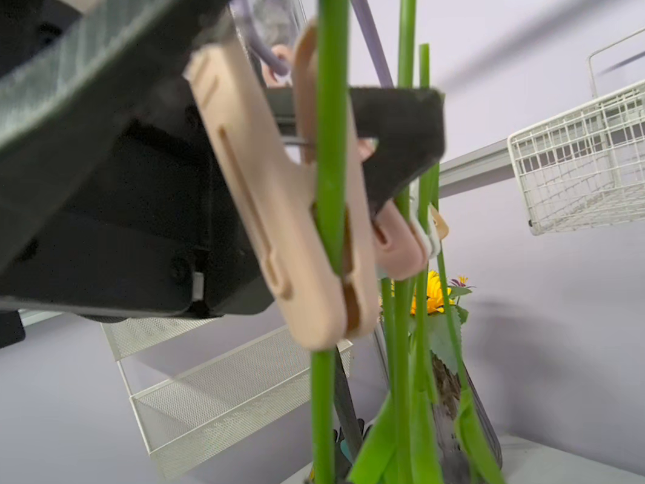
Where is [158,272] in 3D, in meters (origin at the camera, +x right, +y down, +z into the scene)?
(-0.044, 0.008, 0.109)

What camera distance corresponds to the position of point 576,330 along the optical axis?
20.25 inches

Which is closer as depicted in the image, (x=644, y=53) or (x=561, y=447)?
(x=644, y=53)

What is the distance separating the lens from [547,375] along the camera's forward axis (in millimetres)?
562

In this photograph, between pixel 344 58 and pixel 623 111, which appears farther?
pixel 623 111

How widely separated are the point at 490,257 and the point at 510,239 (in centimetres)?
4.3

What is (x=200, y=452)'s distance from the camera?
0.532 meters

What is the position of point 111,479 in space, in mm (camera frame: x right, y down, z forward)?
(-323, 340, 599)

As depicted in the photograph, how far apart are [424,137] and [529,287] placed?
1.796 feet

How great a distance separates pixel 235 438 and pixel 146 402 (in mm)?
154

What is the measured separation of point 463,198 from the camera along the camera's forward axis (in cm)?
61.3

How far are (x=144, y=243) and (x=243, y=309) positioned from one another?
0.105ft

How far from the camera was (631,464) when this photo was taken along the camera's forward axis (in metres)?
0.489

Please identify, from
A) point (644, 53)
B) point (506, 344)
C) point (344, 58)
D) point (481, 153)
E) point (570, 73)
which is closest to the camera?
point (344, 58)

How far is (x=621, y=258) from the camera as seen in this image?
45.7 cm

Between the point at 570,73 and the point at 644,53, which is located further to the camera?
the point at 570,73

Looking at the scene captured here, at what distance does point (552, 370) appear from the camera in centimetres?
55.3

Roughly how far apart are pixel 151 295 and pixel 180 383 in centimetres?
59.3

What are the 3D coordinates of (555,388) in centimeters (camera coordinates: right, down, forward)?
(32.6, 19.3, 55.7)

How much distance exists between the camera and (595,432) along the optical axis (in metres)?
0.520

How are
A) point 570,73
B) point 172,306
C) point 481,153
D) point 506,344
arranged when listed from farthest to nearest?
point 506,344, point 481,153, point 570,73, point 172,306

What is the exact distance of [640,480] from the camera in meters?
0.450

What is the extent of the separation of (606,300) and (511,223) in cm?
14.3
